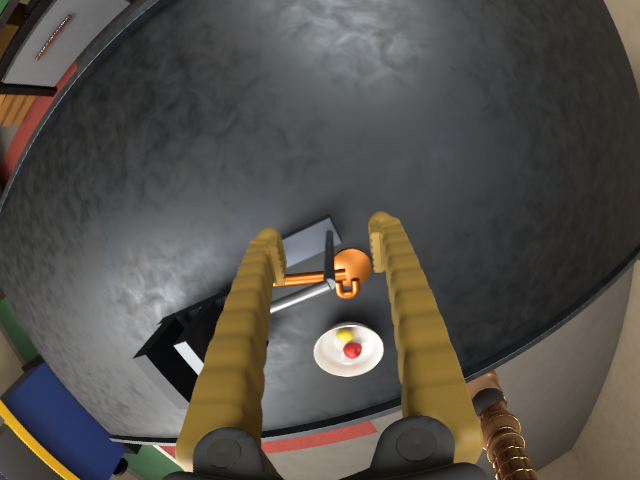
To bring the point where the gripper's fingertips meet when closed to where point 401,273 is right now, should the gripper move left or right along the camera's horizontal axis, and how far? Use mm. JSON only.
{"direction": "right", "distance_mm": 35}

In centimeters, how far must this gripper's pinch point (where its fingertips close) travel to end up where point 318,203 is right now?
34.1

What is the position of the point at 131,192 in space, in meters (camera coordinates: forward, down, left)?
(0.567, -0.120, 0.476)

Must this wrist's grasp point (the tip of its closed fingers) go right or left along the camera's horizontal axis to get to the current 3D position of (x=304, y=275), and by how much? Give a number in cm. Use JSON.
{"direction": "left", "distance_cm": 3.2}

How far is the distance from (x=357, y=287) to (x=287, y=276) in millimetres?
124

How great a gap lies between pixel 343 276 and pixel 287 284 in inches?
3.88

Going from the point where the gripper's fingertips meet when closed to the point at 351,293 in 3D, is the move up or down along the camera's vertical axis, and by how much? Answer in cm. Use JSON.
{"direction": "down", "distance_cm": 9.1}

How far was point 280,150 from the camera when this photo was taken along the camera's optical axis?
533mm

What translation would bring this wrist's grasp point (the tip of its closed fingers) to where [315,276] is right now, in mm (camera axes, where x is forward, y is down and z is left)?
(230, 59, 13)

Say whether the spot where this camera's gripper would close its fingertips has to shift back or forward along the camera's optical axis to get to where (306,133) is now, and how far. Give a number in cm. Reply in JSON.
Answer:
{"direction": "forward", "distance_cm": 28.7}

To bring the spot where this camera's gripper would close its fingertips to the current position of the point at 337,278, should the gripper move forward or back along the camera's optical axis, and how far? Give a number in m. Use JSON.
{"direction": "forward", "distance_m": 0.228}

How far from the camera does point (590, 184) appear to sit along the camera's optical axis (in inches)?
20.01

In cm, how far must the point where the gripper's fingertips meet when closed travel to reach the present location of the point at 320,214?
34.3

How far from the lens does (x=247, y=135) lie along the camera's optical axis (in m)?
0.524

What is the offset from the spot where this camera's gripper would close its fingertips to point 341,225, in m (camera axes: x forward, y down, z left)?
(0.344, -0.034, -0.040)

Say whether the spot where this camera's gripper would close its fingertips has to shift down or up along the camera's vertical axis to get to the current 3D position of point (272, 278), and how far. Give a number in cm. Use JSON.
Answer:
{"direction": "down", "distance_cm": 2.5}

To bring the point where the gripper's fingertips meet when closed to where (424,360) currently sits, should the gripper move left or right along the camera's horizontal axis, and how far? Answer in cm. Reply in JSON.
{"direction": "right", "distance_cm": 2.7}

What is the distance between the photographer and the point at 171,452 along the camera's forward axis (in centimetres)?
258.3

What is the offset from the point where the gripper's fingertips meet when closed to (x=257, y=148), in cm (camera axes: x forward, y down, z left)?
(29.9, -19.3, 13.5)
